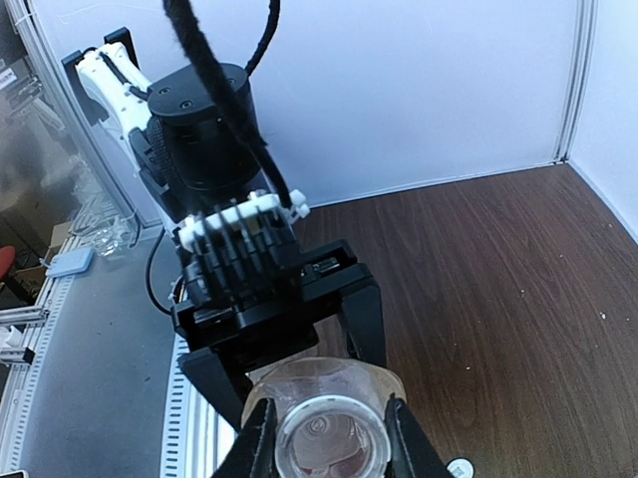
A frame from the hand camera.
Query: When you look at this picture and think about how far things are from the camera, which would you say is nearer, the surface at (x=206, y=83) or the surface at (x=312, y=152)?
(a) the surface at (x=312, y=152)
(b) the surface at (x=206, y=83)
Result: (b)
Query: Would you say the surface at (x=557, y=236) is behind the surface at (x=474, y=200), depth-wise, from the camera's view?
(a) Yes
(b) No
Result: (b)
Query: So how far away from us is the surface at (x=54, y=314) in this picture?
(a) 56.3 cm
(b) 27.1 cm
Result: (a)
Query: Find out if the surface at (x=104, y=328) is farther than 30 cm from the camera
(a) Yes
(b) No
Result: (a)
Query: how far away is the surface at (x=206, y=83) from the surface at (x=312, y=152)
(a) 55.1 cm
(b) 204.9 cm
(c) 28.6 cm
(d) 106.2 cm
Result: (a)
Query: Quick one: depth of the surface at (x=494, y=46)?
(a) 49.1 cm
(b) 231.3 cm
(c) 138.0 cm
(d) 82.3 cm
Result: (a)
